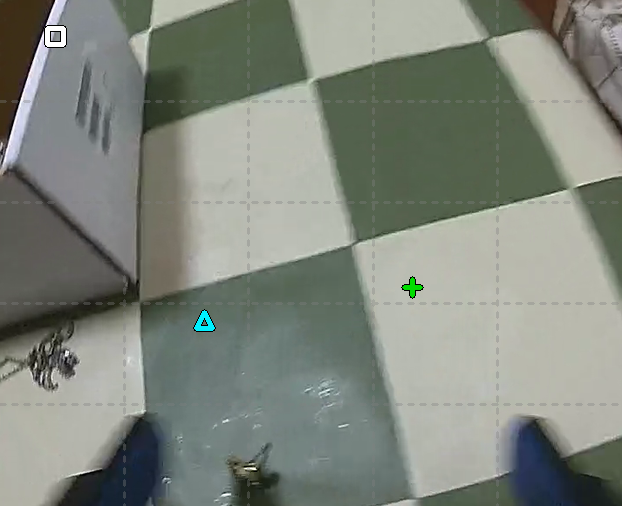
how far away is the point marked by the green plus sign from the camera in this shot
161 mm
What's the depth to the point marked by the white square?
153 mm
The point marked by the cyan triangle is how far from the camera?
172 mm
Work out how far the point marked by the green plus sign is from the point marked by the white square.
142 mm
